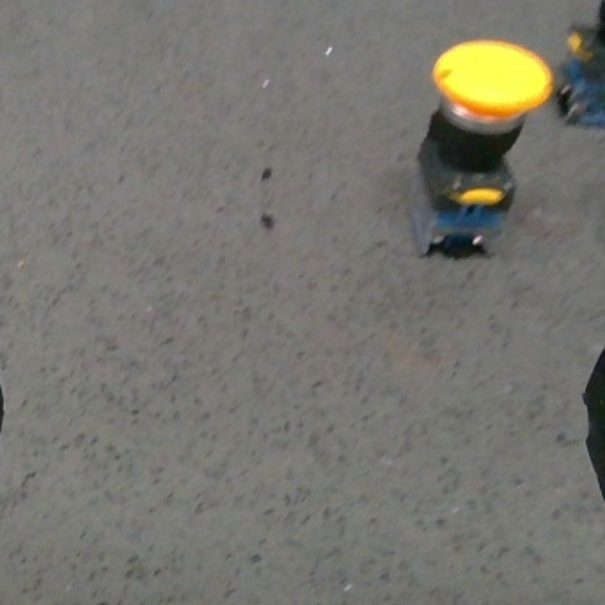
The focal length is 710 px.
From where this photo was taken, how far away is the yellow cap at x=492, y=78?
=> 23 cm.
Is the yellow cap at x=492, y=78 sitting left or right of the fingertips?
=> Right, judging by the image.
